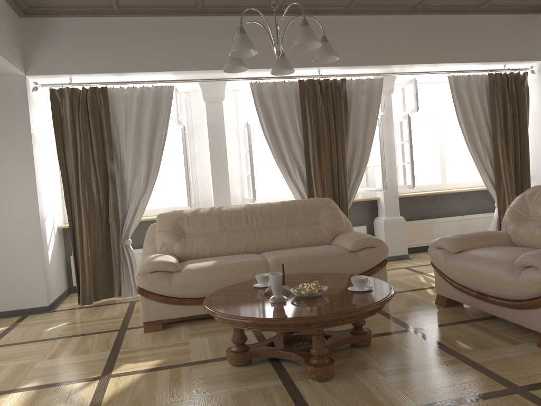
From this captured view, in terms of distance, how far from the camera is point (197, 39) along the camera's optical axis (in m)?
4.83

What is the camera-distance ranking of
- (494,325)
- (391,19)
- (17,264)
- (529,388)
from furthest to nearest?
(391,19), (17,264), (494,325), (529,388)

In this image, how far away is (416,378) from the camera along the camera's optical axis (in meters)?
2.43

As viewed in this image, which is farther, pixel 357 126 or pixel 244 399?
pixel 357 126

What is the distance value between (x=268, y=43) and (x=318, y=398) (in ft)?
12.4

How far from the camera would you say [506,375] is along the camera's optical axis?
2.39 meters

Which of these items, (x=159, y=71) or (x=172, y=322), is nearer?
(x=172, y=322)

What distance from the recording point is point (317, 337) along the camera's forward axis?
2.51m

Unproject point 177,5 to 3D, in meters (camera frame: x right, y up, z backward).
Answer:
(-0.91, 1.95, -4.61)

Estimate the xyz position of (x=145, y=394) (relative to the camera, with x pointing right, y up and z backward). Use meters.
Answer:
(-0.67, -1.02, -2.50)

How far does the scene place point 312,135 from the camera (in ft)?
16.9

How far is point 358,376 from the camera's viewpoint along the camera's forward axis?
2.51 m

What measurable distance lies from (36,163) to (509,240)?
432cm

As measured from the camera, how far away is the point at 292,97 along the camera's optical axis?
17.2 feet

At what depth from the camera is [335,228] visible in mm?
4471

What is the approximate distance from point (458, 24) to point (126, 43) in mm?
3731

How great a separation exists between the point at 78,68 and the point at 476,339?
419 centimetres

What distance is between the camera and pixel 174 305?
145 inches

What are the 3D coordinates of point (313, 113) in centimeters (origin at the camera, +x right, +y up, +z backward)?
(48, 99, -521)

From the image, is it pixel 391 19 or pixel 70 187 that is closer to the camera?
pixel 70 187

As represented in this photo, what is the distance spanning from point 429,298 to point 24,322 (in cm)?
361

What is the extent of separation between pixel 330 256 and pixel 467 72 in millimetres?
3249

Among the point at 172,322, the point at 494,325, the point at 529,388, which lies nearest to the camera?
the point at 529,388
